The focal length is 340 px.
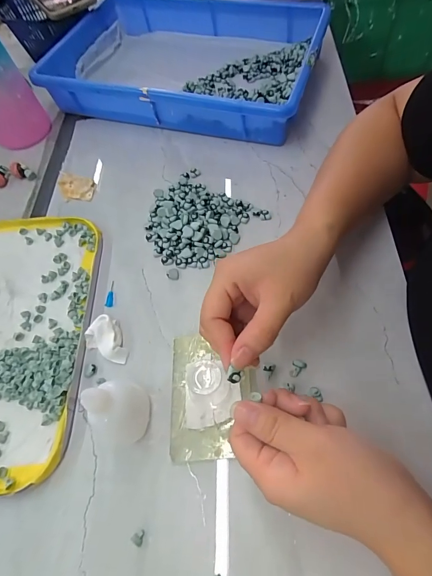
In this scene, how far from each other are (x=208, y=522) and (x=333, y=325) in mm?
190

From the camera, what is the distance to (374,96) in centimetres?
85.6

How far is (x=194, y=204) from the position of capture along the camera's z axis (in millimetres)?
390

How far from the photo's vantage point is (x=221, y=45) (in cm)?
54.5

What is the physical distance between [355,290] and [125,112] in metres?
0.385

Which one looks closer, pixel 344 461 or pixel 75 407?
pixel 344 461

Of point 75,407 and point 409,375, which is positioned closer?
point 409,375

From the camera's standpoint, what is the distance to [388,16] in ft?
2.404

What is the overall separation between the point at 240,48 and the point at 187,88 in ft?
0.448

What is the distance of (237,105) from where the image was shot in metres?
0.385

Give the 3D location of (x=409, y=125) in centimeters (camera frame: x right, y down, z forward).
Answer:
(17.6, -14.8, 29.1)

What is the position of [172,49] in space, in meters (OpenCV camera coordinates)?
(-0.072, -0.406, 0.574)

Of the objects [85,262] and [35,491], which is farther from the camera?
[85,262]

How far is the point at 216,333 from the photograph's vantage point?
0.764 feet

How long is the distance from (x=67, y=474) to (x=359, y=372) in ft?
0.847

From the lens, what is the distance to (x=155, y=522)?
0.269 metres

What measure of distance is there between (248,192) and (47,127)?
31.8cm

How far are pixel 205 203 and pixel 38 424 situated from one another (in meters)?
0.269

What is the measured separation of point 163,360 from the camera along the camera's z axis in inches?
12.75

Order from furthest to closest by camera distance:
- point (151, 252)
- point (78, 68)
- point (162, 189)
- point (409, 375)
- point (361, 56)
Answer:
point (361, 56) → point (78, 68) → point (162, 189) → point (151, 252) → point (409, 375)

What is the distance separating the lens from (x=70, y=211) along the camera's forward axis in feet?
1.405

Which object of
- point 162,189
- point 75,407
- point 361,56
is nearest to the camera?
point 75,407

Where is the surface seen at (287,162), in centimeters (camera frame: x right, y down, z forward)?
(9.0, -15.8, 41.6)
